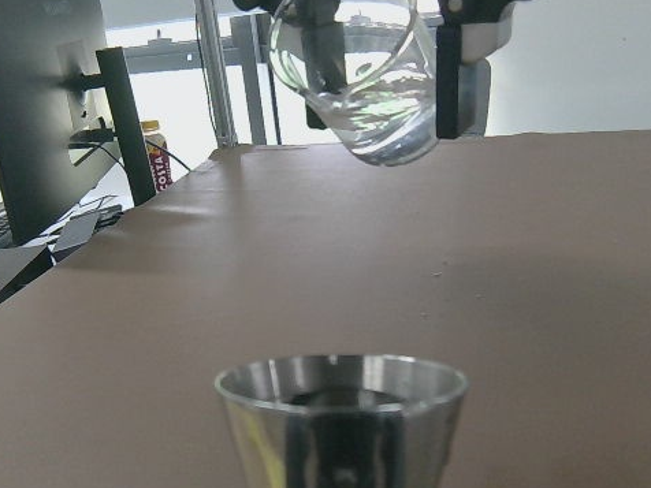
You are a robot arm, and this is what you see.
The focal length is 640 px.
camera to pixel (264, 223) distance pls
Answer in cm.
85.3
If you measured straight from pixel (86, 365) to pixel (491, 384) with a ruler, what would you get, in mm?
346
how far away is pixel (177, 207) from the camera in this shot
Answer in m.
0.960
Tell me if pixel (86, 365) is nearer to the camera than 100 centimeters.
Yes
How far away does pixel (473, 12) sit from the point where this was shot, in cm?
22.1
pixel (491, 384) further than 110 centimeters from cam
No
